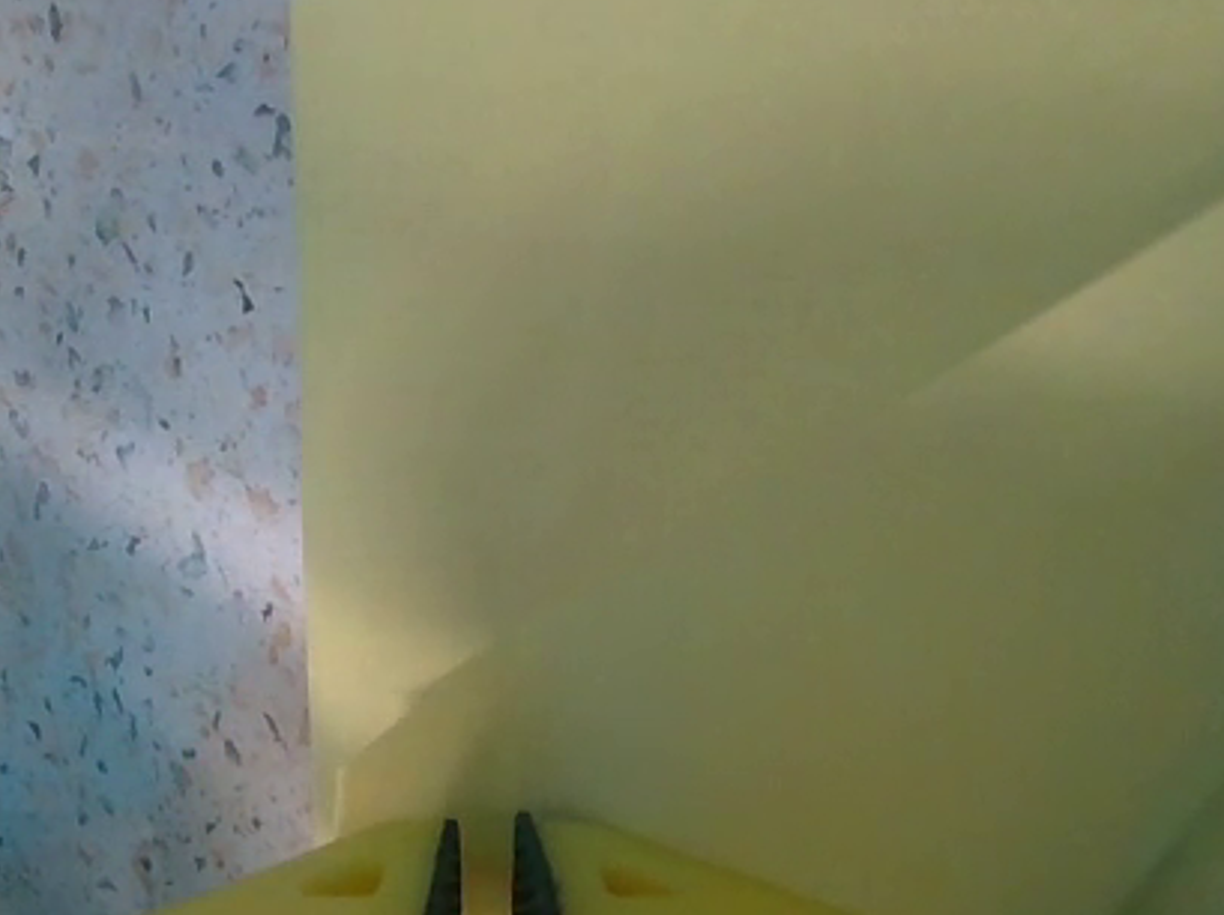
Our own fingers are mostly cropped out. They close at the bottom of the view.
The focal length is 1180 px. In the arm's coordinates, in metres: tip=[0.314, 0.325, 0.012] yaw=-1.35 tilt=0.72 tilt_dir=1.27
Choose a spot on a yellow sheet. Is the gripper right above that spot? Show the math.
Yellow sheet: pixel (866, 414)
Going straight down, the gripper lands at: (508, 866)
Offset right in the image: about 0.029 m
Offset up in the image: about 0.039 m
Image right, in the arm's axes = (cos(yaw), sin(yaw)) = (cos(-1.35), sin(-1.35)) = (0.219, -0.976)
Image up, in the arm's axes = (-sin(yaw), cos(yaw)) = (0.976, 0.219)
Move = offset right * image right + offset up * image up = 0.029 * (0.219, -0.976) + 0.039 * (0.976, 0.219) = (0.044, -0.020) m
Target = tip + move = (0.314, 0.325) + (0.044, -0.020) = (0.358, 0.305) m
Length of the move = sqrt(0.044^2 + (-0.020)^2) = 0.048 m
Lined up (within 0.02 m)? 0.048 >= 0.02, so no
